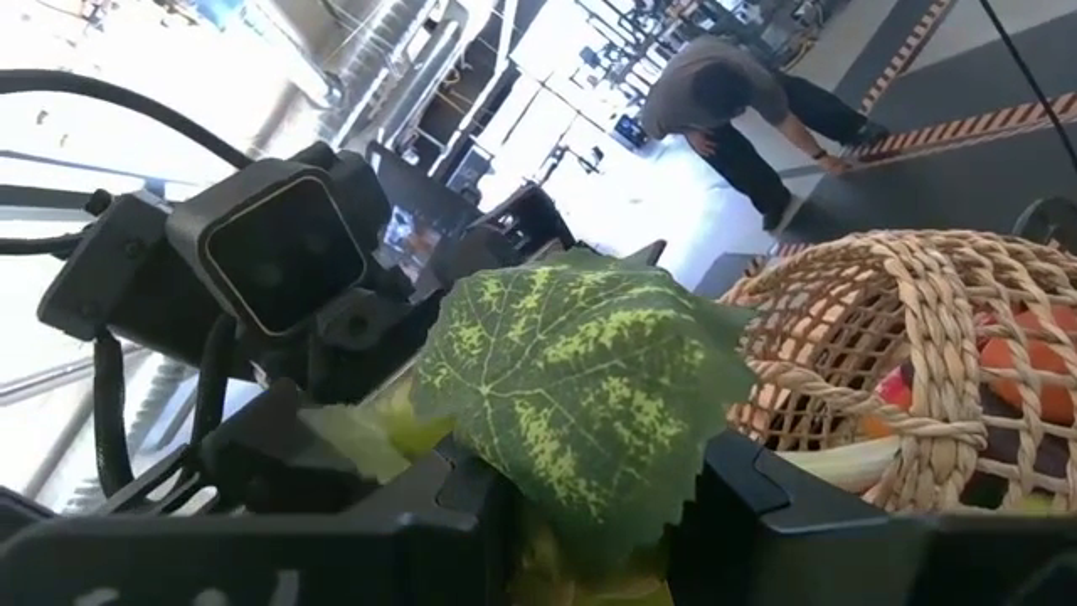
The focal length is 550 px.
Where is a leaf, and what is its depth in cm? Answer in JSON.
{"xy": [572, 379], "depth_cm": 7.0}
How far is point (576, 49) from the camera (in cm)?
490.1
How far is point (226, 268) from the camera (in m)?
0.171
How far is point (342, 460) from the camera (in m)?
0.146
